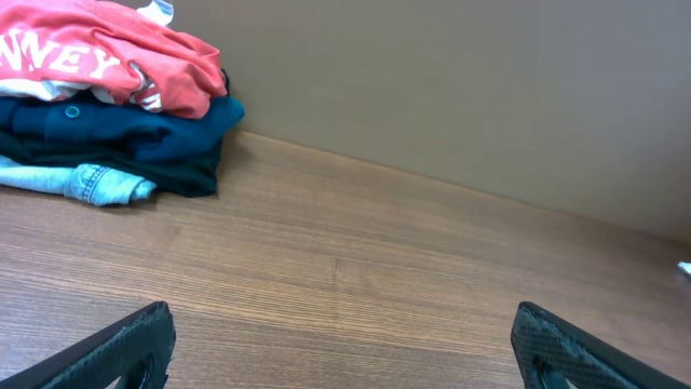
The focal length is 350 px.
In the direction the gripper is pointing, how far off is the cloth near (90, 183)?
9.2 in
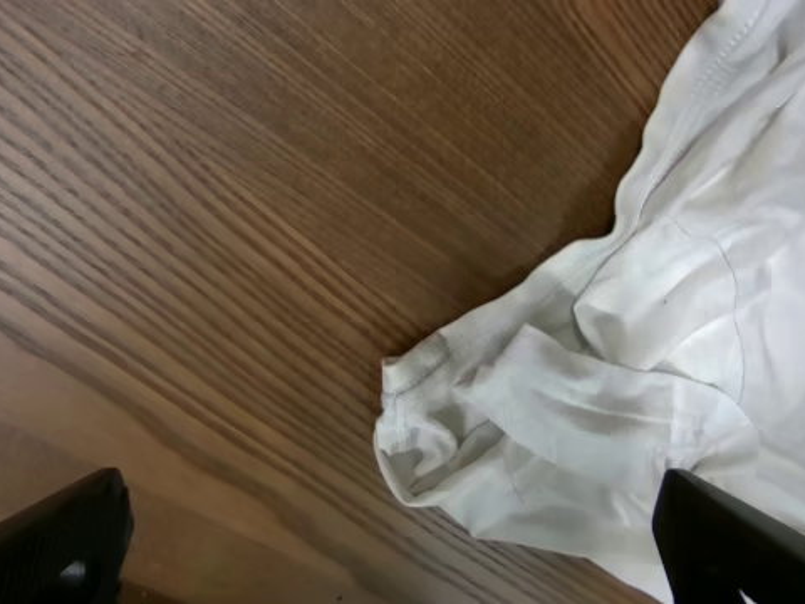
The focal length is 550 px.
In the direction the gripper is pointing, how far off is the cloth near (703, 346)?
5.6 in
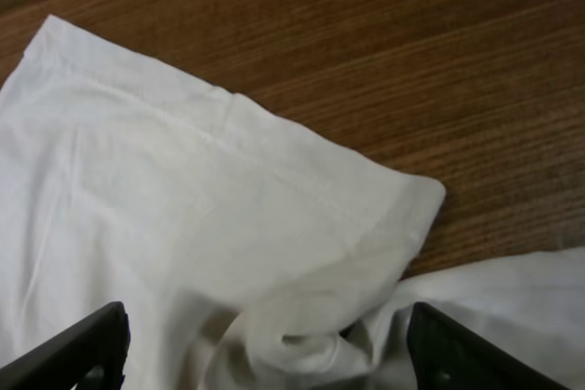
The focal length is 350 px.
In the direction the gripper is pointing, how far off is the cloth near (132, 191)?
1.9 in
